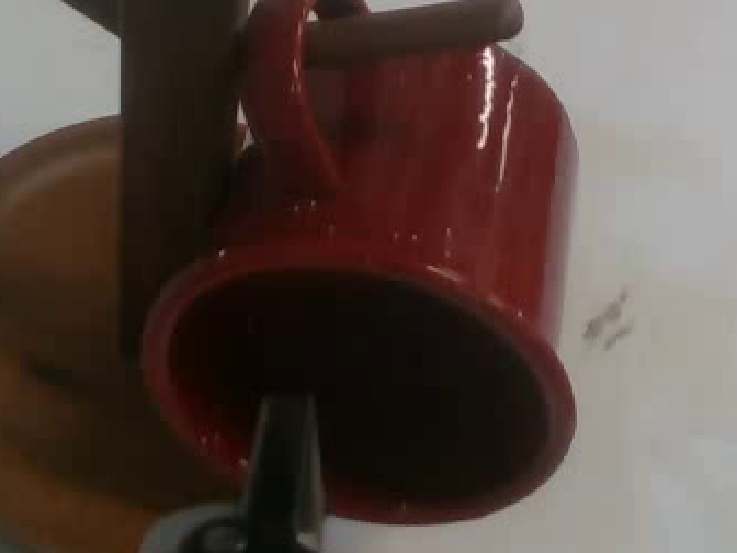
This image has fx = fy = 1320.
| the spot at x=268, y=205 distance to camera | 298 millimetres. |
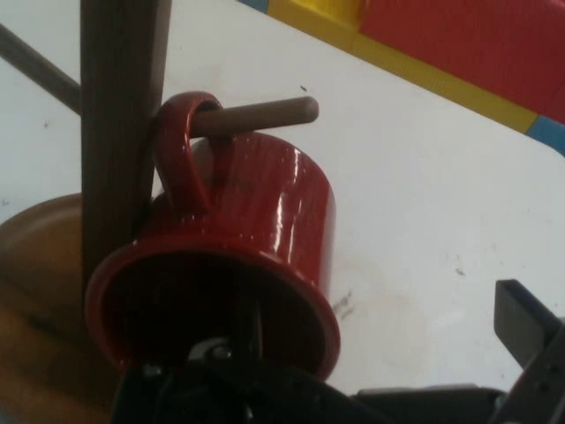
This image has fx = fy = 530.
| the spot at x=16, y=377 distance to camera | 258 millimetres. |
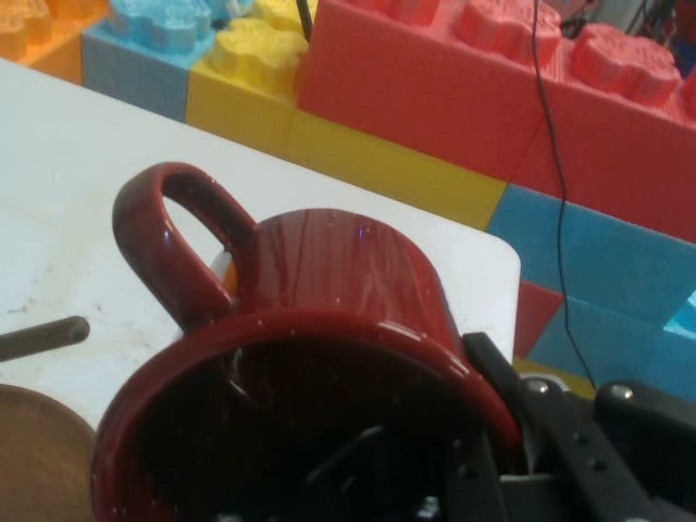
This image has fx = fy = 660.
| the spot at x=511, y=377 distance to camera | 145 millimetres. |
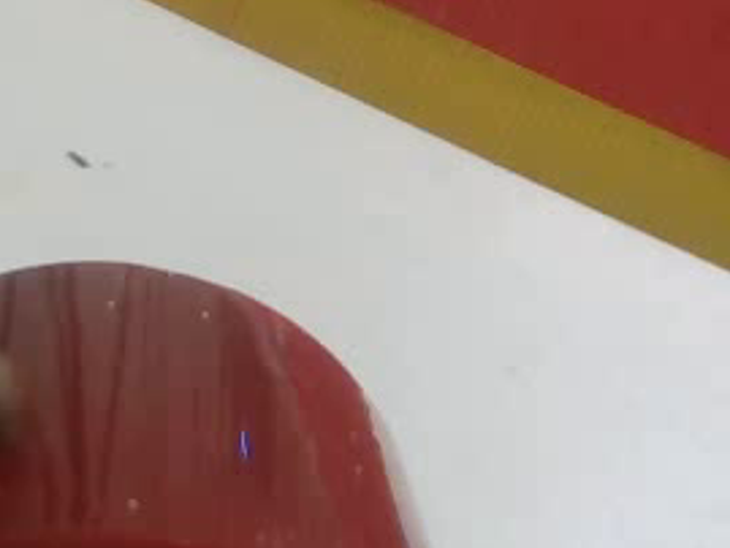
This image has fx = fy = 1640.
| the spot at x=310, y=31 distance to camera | 830 millimetres. |
